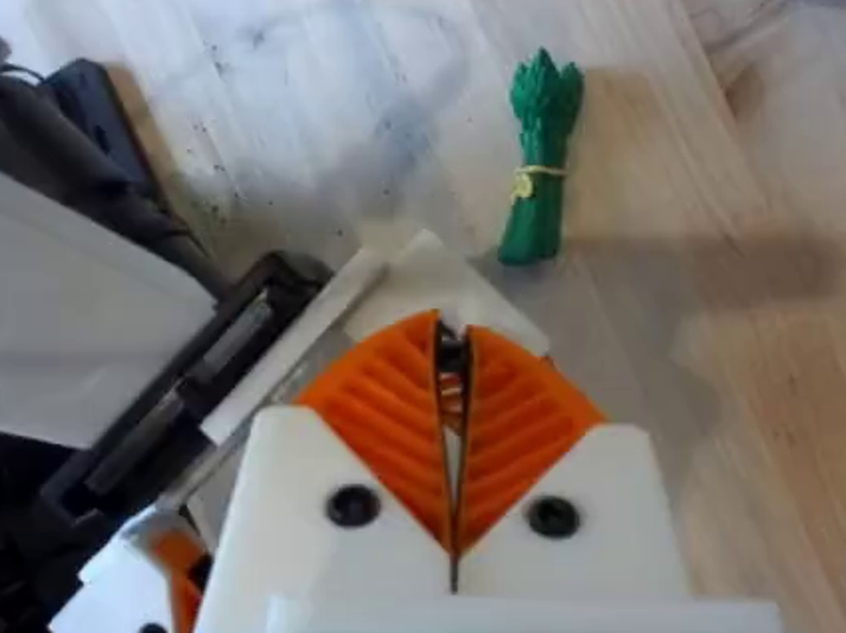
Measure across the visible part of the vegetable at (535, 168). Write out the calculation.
Actual span ~ 9.9 cm
Endpoints: (521, 265), (551, 58)
Span in pixels = sqrt((551 - 521)**2 + (265 - 58)**2) = 209 px
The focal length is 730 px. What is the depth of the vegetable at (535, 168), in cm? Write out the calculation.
Distance = focal length * actual span / span in pixels = 730 * 9.9 / 209 = 34.6 cm
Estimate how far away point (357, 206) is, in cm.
39.2
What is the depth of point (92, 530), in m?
0.225
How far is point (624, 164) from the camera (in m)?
0.365
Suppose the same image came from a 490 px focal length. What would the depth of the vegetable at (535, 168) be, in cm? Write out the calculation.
Distance = focal length * actual span / span in pixels = 490 * 9.9 / 209 = 23.2 cm
